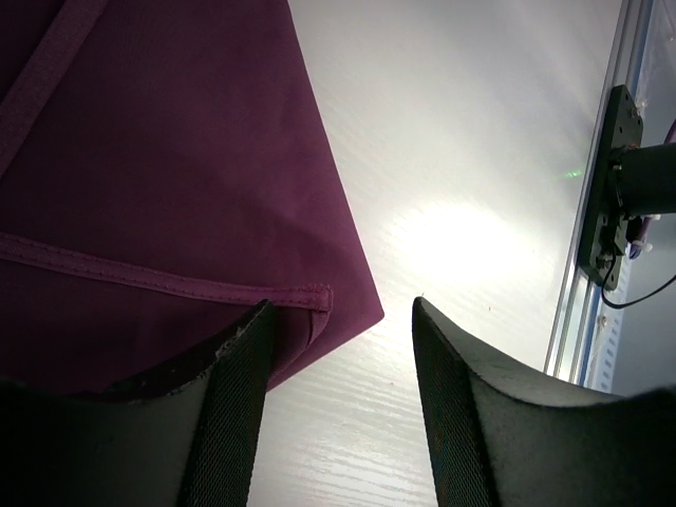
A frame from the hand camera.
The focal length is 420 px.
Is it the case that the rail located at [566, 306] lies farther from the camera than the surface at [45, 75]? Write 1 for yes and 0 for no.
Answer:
1
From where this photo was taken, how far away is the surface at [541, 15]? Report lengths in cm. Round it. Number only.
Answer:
32
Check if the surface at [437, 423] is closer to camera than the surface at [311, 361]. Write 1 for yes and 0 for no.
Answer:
1
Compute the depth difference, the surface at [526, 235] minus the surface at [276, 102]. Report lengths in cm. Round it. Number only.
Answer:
14
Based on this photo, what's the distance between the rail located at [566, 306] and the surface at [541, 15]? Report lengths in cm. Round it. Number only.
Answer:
24
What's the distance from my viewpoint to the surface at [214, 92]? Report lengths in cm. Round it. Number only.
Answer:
15
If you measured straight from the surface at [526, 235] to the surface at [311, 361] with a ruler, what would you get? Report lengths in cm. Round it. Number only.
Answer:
21
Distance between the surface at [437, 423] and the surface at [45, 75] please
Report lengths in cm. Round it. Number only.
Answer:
15
